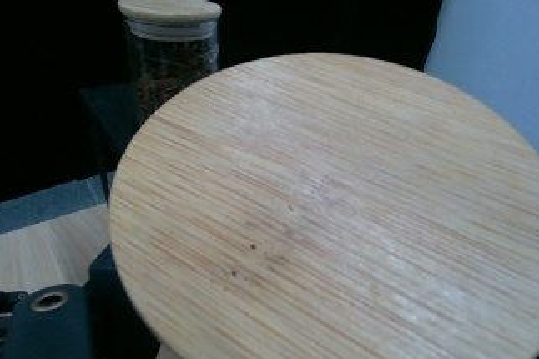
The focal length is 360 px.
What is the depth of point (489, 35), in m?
1.439
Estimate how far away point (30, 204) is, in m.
1.397
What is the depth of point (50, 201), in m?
1.417
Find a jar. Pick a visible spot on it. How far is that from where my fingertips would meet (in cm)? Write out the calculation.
Where the fingertips would meet: at (303, 221), depth ≈ 11.2 cm
Jar: at (171, 25), depth ≈ 23.5 cm
Ahead = object depth − fingertip depth = 23.5 − 11.2 = 12.3 cm
Right of the fingertips ≈ -7.6 cm
Down from the fingertips ≈ -12.0 cm
Straight-line distance = √(ahead² + right² + down²) = √(12.3² + (-7.6)² + (-12.0)²) = 18.8 cm
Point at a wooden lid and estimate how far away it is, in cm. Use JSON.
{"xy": [342, 152], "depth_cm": 8.1}
